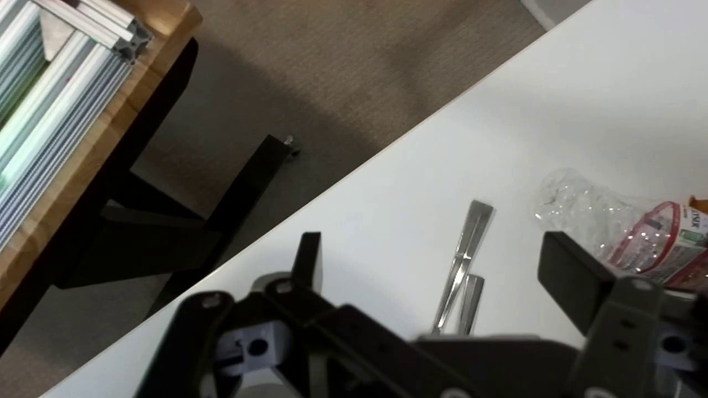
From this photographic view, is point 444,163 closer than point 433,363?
No

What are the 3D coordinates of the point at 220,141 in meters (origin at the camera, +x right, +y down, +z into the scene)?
(-0.385, -0.168, 1.151)

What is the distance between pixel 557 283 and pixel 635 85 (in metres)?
0.342

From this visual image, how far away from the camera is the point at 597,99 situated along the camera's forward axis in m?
0.387

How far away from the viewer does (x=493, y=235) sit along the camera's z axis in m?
0.372

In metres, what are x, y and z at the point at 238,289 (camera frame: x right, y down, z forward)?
(-0.106, 0.080, 0.365)

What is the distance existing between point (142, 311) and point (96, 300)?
0.133 meters

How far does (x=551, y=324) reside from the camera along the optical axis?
14.35 inches

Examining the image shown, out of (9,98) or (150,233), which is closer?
(9,98)

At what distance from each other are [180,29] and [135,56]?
5.2cm

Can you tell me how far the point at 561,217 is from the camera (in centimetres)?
36.8

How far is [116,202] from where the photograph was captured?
3.447 feet

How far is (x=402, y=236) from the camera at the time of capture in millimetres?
371

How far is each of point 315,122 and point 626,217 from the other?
90.5cm

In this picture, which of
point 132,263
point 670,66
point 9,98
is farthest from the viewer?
point 132,263

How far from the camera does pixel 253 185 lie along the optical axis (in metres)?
1.034

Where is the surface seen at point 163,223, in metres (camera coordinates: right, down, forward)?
(-0.320, 0.037, 0.672)

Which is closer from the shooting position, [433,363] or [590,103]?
[433,363]

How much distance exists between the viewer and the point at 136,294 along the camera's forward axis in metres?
1.113

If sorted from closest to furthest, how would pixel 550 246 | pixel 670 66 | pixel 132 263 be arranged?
pixel 550 246, pixel 670 66, pixel 132 263

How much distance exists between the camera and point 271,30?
3.886 ft

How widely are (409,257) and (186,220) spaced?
60.3 cm

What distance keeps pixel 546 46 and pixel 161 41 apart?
0.372m
